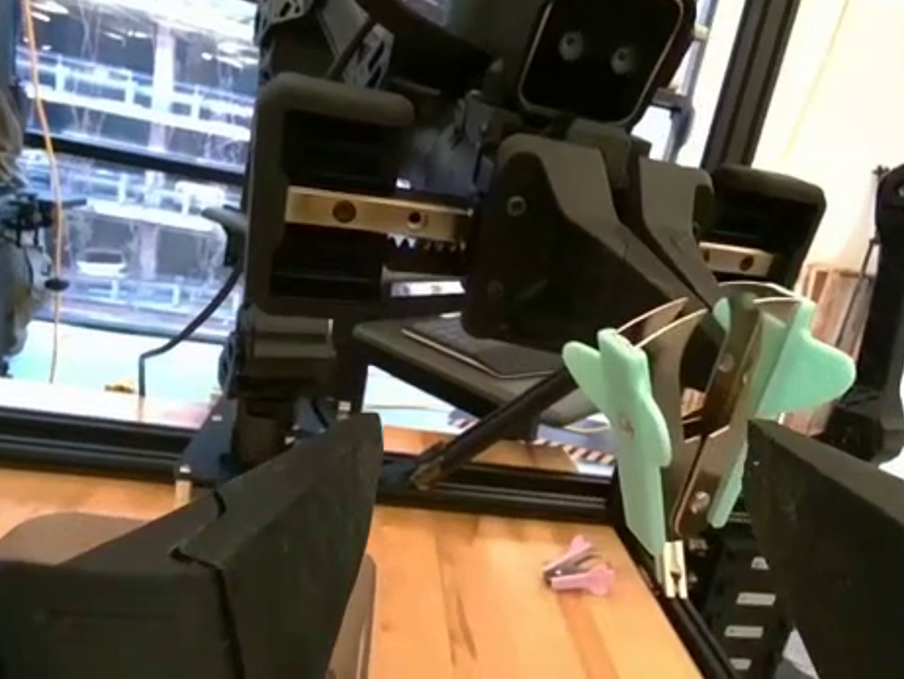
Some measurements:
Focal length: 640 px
How much further along its pointing direction must the tool tip go to reach the level of the remover @ 707,425? Answer in m. Answer in a sentence. The forward distance from the fingertips along the approach axis to the remover @ 707,425 is 0.007 metres.
What's the left-right separation from the fingertips to the remover @ 707,425? Answer in m. Answer in a sentence. The lateral offset of the remover @ 707,425 from the gripper fingertips is 0.028 metres right.
